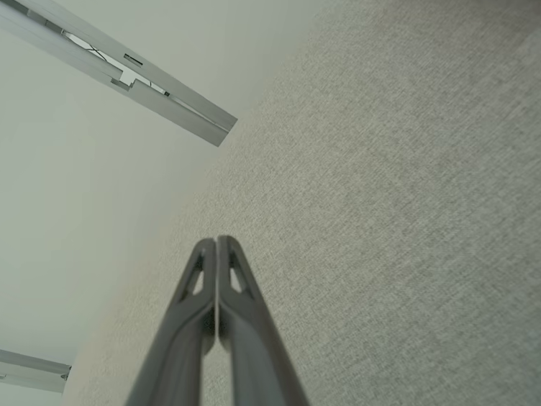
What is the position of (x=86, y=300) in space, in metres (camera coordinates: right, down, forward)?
(-0.522, 0.280, 0.932)

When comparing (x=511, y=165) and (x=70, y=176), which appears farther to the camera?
(x=70, y=176)

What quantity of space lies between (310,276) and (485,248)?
9.4 centimetres

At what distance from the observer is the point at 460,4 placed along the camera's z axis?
235mm

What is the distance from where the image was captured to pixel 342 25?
342 mm

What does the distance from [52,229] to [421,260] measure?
849 mm

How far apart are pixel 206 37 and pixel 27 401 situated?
1128 mm

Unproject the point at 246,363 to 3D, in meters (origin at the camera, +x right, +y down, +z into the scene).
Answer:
(-0.005, 0.031, 0.068)

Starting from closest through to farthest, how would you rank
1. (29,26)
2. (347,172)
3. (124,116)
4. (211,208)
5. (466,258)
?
1. (466,258)
2. (347,172)
3. (211,208)
4. (29,26)
5. (124,116)

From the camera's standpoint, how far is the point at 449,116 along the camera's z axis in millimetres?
204

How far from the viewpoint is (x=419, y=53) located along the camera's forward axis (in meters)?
0.24

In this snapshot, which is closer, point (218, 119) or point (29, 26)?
point (29, 26)

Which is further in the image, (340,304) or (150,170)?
(150,170)

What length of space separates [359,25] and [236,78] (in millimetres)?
413

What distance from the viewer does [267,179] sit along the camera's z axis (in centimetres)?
31.8

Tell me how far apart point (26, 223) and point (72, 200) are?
0.450 feet

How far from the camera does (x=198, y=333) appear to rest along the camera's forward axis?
0.07 meters

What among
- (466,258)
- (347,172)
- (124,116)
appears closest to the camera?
(466,258)

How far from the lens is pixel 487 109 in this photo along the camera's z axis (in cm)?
19.0

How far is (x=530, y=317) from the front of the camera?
0.468ft

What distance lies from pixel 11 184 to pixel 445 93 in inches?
32.32

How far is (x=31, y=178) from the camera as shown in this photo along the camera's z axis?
2.311 feet

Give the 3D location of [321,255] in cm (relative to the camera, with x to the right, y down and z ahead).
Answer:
(3.1, 3.3, 22.8)
